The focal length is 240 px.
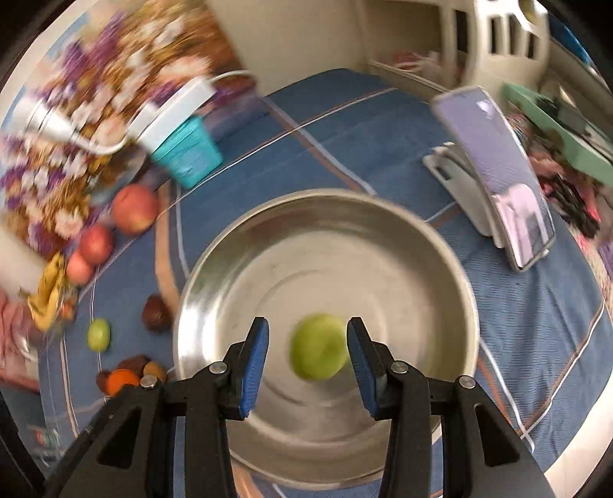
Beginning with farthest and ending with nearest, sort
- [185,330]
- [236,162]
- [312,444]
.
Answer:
[236,162]
[185,330]
[312,444]

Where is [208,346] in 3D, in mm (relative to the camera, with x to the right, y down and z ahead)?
(-87, 75, 188)

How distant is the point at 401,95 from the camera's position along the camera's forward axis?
0.273 meters

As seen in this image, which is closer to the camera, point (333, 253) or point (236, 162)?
point (333, 253)

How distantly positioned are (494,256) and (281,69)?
0.460 meters

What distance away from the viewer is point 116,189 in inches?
11.89

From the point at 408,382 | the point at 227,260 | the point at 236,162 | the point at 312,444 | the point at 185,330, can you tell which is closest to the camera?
the point at 408,382

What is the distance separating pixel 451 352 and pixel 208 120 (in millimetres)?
422

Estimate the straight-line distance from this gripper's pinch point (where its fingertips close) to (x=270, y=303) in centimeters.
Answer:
7.7

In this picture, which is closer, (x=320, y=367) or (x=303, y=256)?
(x=320, y=367)

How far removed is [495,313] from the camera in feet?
0.458

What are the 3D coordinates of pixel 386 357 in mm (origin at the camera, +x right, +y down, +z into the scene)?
(31, 37, 82)

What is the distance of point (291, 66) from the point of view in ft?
1.102

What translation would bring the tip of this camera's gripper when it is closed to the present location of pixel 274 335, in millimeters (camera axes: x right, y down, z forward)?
(-27, 23, 58)

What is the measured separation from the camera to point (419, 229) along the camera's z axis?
0.506 ft

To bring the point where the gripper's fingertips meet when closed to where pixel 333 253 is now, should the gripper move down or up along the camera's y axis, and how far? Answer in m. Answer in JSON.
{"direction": "up", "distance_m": 0.044}

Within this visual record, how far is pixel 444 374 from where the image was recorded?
126mm

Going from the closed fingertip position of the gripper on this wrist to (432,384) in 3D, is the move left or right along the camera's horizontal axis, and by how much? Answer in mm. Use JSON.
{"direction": "right", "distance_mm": 46}

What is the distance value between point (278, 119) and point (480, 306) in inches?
14.05

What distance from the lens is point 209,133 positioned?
31.9 centimetres

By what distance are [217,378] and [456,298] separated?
14.7 cm

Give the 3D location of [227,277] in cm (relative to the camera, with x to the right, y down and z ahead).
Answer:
(-7.2, 1.4, 20.8)

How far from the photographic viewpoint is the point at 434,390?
0.218 ft

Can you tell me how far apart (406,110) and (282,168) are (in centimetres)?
19.7

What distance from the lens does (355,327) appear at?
0.104 m

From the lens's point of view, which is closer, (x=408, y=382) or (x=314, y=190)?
(x=408, y=382)
